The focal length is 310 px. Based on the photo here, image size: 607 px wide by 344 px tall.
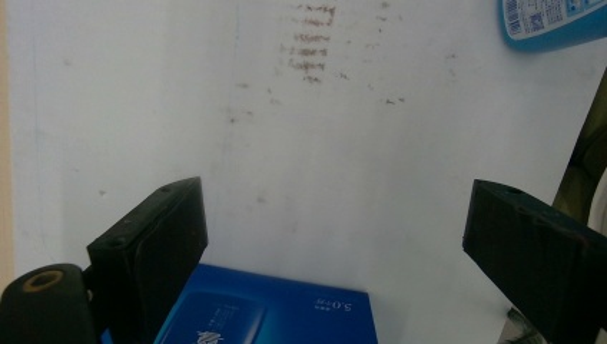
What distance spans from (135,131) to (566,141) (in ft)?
1.243

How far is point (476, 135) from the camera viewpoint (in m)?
0.266

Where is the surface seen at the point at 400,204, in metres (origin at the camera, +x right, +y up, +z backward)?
(0.088, -0.029, -0.283)

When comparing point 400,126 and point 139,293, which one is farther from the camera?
point 400,126

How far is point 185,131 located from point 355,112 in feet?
0.502

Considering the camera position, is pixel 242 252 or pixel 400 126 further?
pixel 242 252

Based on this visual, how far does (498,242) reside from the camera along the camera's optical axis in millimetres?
81

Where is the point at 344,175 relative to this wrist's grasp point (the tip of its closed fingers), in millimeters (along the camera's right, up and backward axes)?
(27, 5, -166)

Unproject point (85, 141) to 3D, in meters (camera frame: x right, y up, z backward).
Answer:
(-0.205, 0.029, -0.289)

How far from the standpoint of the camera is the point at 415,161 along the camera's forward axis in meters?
0.273

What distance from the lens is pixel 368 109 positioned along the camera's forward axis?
0.874ft

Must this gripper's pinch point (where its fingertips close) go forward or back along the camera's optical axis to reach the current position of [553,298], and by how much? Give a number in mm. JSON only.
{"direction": "back", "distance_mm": 48}

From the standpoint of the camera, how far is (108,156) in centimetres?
29.0

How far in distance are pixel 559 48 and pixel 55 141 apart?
0.422m

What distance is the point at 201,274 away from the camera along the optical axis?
0.291 m

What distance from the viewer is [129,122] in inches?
11.10

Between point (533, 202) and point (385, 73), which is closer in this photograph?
point (533, 202)

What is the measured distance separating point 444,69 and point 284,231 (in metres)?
0.199

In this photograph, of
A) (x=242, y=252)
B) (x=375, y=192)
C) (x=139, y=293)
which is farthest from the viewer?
(x=242, y=252)

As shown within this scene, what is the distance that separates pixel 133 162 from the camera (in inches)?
11.42

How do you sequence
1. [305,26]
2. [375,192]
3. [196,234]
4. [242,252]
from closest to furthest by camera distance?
1. [196,234]
2. [305,26]
3. [375,192]
4. [242,252]

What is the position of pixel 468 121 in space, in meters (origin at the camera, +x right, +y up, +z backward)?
(0.140, 0.044, -0.263)

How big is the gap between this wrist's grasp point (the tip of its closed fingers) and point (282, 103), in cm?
17.2

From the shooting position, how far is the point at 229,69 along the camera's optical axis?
26.7cm

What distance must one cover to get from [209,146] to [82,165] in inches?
5.01

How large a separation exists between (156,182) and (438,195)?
10.28 inches

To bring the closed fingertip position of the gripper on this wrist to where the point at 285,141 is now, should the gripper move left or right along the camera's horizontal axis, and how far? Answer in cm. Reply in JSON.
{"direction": "left", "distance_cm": 2.6}
